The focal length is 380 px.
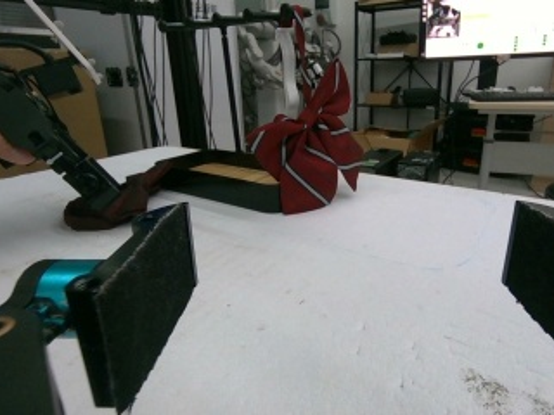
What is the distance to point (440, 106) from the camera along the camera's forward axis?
279.8 centimetres

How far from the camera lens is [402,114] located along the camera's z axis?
315.5cm

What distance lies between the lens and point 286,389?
17.0 centimetres

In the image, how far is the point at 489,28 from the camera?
1.429m

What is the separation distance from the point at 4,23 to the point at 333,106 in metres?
2.183

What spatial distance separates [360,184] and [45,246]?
0.324 metres

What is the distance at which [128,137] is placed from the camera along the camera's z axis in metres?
2.315

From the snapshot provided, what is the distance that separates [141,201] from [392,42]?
3070 millimetres

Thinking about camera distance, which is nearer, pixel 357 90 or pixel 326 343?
pixel 326 343

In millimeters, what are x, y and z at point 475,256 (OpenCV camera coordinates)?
(147, 37, 266)

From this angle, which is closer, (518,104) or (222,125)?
(518,104)

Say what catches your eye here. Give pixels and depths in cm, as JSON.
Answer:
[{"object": "lit monitor", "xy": [504, 26], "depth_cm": 140.5}]

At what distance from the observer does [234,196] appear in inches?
15.65

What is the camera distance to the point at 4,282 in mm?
279

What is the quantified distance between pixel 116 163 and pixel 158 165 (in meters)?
0.217

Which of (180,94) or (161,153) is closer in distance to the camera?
(161,153)

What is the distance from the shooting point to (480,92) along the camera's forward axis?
138.2 centimetres

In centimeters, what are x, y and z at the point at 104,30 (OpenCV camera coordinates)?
(-93.6, -97.1, 213.0)
